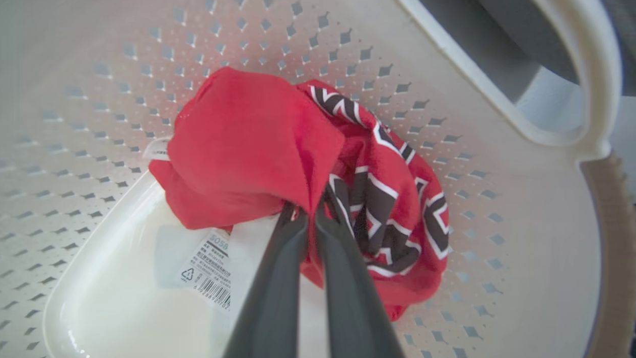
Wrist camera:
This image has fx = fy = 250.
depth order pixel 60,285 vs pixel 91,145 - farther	Pixel 60,285.
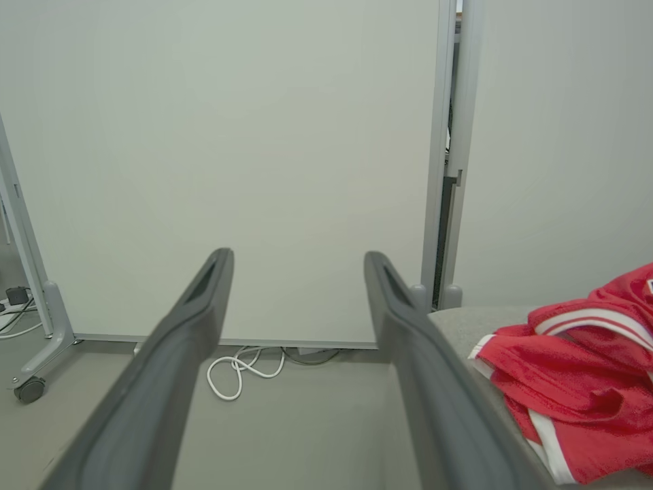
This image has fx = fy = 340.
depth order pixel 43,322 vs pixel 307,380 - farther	Pixel 43,322.
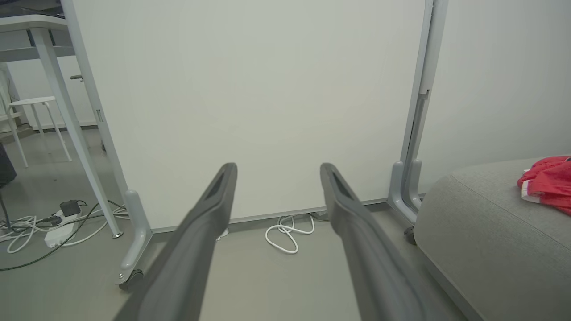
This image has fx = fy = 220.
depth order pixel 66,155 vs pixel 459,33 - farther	Pixel 66,155.
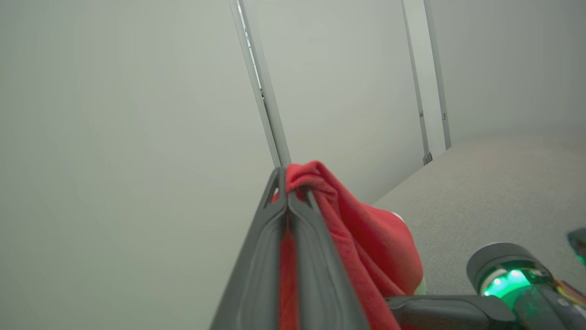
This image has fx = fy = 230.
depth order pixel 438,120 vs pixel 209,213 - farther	Pixel 438,120.
